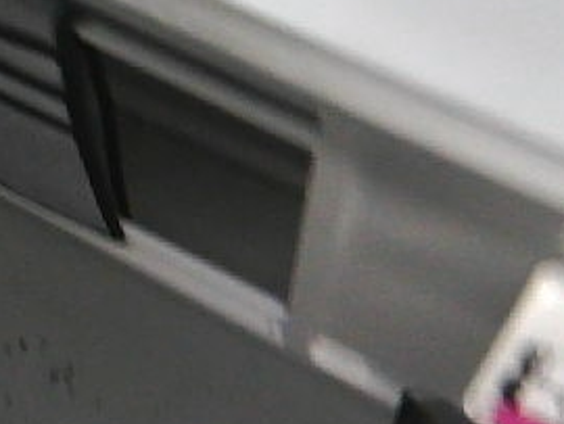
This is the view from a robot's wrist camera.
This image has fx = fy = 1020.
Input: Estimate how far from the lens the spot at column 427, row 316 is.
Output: roughly 57.0 centimetres
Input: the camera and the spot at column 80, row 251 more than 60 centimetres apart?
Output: yes
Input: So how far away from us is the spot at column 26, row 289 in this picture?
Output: roughly 117.2 centimetres
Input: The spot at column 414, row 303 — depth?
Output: roughly 56.4 centimetres
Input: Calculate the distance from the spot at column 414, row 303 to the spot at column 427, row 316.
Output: roughly 1.2 centimetres
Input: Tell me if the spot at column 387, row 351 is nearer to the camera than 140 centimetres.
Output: yes
